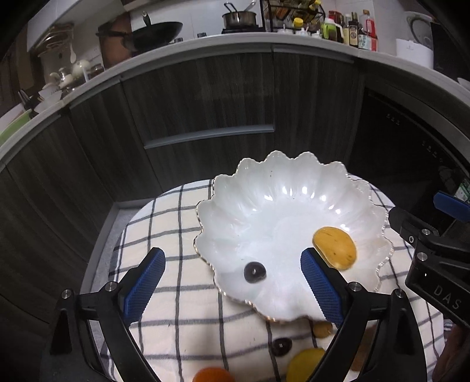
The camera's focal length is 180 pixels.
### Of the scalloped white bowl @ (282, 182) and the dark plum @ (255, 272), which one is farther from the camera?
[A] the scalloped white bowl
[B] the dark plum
A

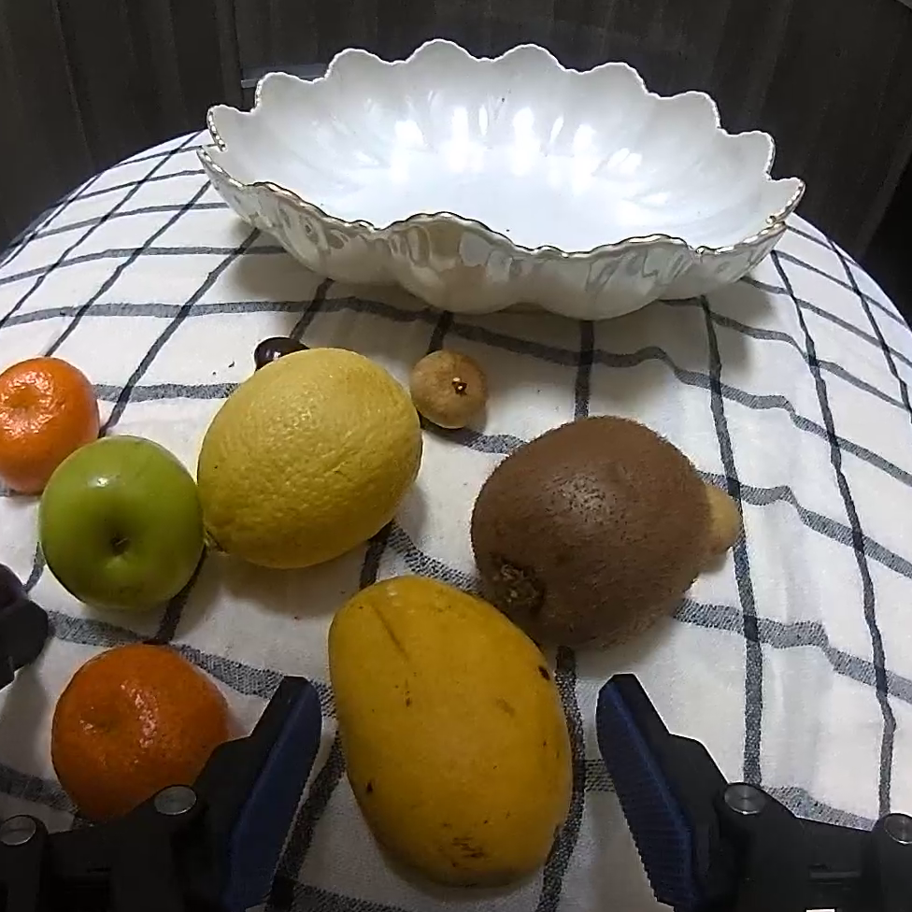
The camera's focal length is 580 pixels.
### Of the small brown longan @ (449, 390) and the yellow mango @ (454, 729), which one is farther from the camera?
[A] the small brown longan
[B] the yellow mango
A

